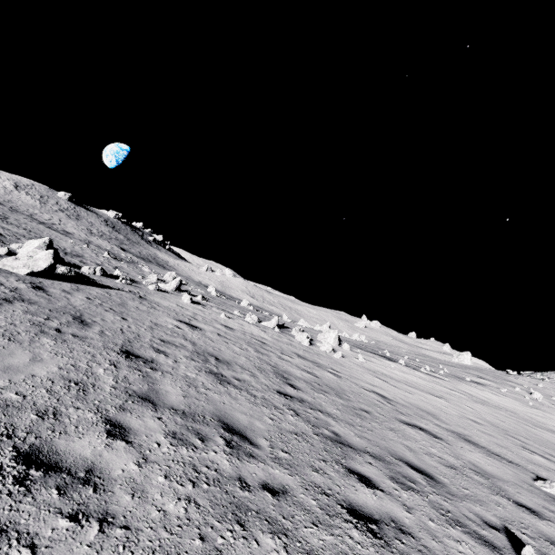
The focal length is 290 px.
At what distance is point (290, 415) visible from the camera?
676cm

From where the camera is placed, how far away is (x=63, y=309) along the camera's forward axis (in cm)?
872

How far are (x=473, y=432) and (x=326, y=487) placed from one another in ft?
30.1

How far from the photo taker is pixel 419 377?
732 inches

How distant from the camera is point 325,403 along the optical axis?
8473 mm

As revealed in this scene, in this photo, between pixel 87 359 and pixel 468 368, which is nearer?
pixel 87 359

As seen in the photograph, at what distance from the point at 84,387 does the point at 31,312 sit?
13.7 feet

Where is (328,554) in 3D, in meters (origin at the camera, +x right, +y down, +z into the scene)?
(0.57, 3.09, 3.25)

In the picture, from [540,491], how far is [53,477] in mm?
10354

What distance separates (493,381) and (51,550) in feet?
104

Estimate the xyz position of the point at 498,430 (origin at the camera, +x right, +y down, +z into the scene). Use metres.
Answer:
(9.20, 6.38, 12.13)

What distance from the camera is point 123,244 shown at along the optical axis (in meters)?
70.5

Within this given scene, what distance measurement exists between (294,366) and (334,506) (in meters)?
7.64

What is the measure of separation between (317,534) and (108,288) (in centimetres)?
1511

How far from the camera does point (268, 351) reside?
12.8 meters

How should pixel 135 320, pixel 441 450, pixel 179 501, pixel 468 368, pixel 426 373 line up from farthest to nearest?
1. pixel 468 368
2. pixel 426 373
3. pixel 135 320
4. pixel 441 450
5. pixel 179 501

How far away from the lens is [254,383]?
8.12 m

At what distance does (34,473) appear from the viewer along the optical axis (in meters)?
2.96

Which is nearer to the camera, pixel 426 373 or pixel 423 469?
pixel 423 469

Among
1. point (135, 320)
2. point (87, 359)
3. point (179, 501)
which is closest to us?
point (179, 501)

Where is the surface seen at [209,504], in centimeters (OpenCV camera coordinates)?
(-78, 262, 336)

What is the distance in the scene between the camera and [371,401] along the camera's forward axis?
33.5 ft

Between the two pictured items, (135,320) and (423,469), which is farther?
(135,320)
